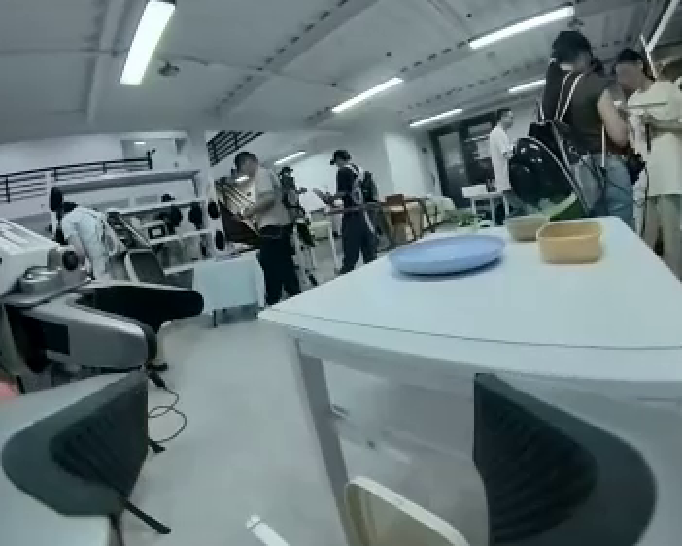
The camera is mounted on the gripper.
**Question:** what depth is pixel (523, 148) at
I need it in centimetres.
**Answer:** Around 108.6 cm.

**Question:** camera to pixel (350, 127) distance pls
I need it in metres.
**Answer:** Somewhere near 4.424 m.

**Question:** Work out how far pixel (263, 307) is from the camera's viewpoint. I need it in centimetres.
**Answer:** Somewhere near 303.1 cm.

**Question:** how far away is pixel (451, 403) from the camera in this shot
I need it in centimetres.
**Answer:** That's 51.3 cm.

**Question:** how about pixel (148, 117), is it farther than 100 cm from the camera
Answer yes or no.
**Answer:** Yes.

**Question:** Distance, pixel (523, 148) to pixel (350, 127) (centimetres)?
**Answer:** Around 386.7 cm, point to point.

